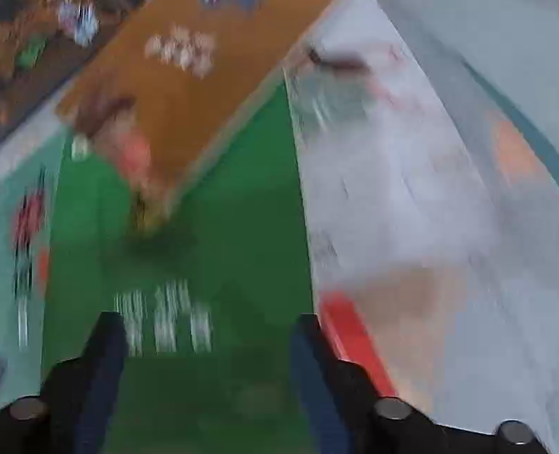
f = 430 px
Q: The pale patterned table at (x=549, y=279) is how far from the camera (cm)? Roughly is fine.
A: It's roughly 15 cm from the lens.
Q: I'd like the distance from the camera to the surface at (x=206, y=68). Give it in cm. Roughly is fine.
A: Somewhere near 24 cm.
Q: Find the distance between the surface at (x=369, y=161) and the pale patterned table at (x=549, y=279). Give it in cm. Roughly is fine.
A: Looks like 10 cm.
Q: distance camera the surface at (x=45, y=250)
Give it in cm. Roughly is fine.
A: Roughly 26 cm.
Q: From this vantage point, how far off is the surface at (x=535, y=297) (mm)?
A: It's roughly 153 mm from the lens.
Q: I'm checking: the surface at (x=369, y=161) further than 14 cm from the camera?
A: yes
